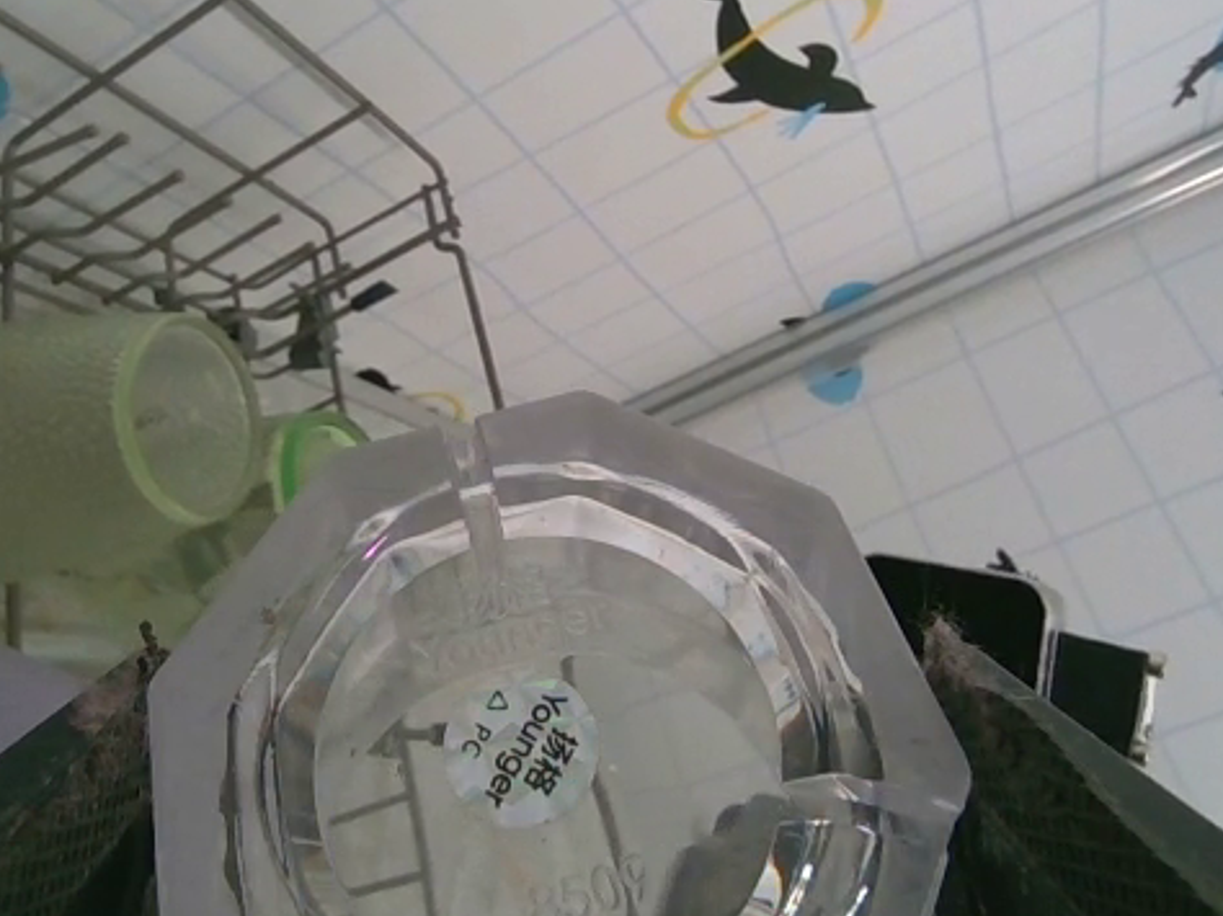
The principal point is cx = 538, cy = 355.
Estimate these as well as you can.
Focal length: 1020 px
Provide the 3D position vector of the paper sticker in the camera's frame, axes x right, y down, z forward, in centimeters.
(0.0, 3.6, 9.0)
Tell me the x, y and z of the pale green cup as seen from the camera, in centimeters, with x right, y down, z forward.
(-13.2, 2.4, 24.7)
